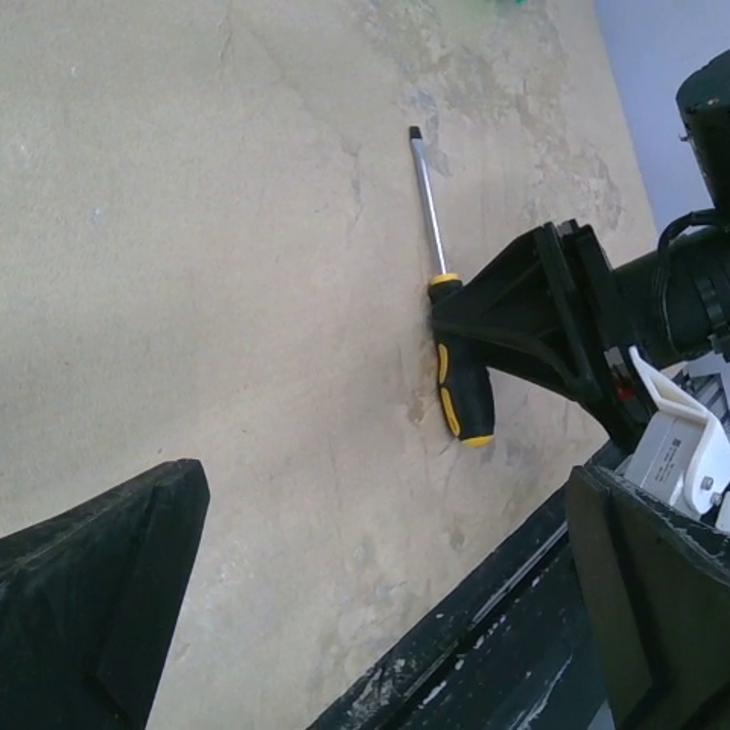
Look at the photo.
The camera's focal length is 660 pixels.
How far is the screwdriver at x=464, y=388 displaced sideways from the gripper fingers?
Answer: right 0.034 m
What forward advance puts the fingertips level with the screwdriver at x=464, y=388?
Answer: approx. 0.163 m
